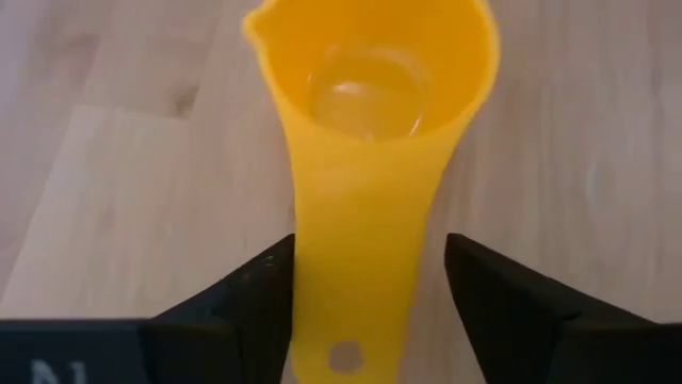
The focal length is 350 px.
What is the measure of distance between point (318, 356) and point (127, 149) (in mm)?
104

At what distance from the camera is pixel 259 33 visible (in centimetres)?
9.9

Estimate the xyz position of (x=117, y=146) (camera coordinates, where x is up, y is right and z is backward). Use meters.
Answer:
(0.019, -0.087, -0.131)

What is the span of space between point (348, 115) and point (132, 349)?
0.102 meters

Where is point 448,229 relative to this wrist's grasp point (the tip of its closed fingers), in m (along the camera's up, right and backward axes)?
(0.006, 0.028, -0.017)

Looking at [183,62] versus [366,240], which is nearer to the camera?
[366,240]

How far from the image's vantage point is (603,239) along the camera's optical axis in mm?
126

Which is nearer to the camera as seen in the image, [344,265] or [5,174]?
[344,265]

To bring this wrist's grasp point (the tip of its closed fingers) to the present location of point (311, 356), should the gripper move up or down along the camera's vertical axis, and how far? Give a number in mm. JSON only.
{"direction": "down", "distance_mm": 25}

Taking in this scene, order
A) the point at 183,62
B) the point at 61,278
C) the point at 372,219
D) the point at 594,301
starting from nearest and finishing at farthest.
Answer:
the point at 594,301, the point at 372,219, the point at 61,278, the point at 183,62

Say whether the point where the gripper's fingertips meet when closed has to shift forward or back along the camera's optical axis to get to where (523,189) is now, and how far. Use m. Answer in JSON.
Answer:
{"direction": "forward", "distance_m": 0.021}

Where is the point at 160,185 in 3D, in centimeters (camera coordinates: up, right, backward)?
(0.4, -6.8, -12.8)

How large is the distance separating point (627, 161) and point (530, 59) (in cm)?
5.6

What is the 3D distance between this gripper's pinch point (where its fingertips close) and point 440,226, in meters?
0.031

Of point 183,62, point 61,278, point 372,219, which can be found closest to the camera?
point 372,219

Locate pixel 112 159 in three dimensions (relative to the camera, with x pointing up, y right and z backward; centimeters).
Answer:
(1.4, -8.8, -13.0)

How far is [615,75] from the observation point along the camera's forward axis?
0.144 m

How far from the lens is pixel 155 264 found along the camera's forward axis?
0.397ft

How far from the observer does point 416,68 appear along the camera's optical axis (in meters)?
0.122

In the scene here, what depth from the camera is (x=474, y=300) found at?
3.46 inches

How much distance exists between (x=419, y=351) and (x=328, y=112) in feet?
0.289

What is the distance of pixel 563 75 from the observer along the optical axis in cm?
14.3

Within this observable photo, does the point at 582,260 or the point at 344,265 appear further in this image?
the point at 582,260

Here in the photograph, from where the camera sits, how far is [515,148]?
0.442ft

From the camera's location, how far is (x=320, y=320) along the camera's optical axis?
9.1 centimetres

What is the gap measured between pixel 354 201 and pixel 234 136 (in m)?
0.068

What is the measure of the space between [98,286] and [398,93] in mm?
125
